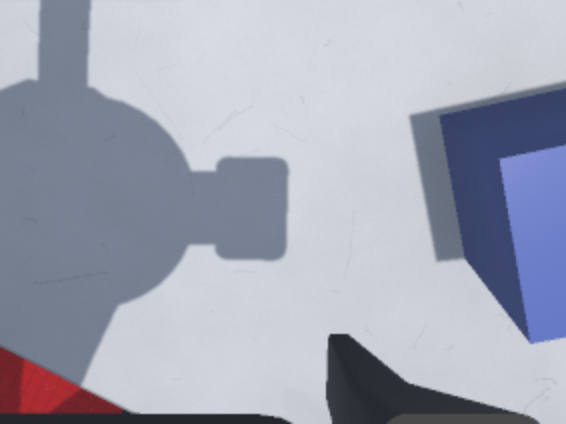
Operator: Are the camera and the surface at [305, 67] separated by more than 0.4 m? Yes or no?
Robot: no
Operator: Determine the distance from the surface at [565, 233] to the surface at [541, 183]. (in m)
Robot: 0.014 m
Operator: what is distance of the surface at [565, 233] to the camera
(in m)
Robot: 0.209 m
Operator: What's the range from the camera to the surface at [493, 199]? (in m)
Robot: 0.219 m
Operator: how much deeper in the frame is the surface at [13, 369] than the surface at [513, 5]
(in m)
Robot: 0.877 m
